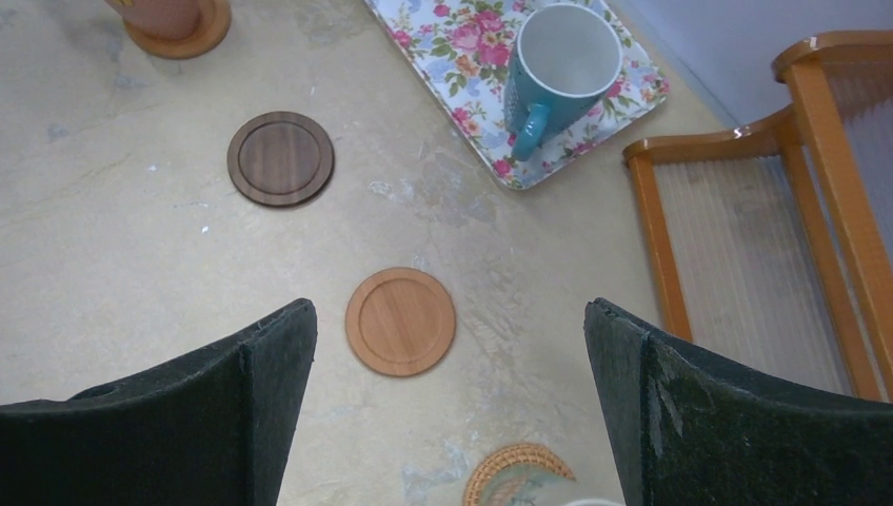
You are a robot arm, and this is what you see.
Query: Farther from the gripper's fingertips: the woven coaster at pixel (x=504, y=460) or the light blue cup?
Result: the light blue cup
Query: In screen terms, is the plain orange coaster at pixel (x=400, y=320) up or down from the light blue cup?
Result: down
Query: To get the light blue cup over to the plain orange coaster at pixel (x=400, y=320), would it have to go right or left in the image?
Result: left
